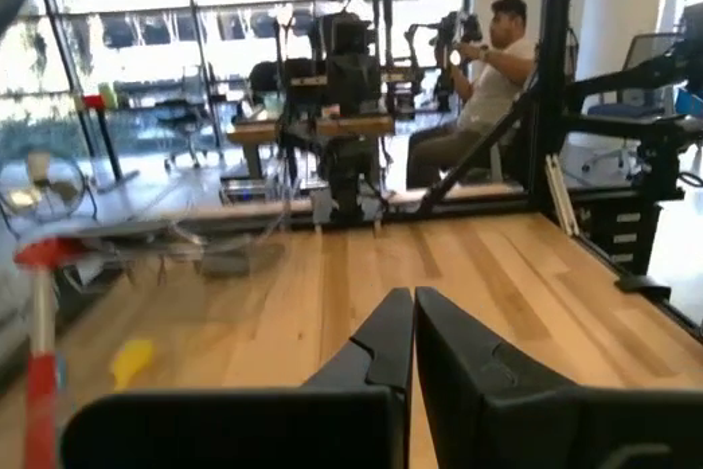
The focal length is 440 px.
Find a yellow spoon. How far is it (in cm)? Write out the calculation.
Pixel: (135, 356)
Endpoints: (114, 377), (150, 341)
Apparent span = sqrt((150 - 114)^2 + (377 - 341)^2) = 51 px
True span: about 5.2 cm
Depth = focal length * true span / apparent span = 440 * 5.2 / 51 = 44.9 cm
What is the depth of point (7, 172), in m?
3.393
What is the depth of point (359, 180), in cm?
79.3
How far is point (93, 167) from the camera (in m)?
4.107
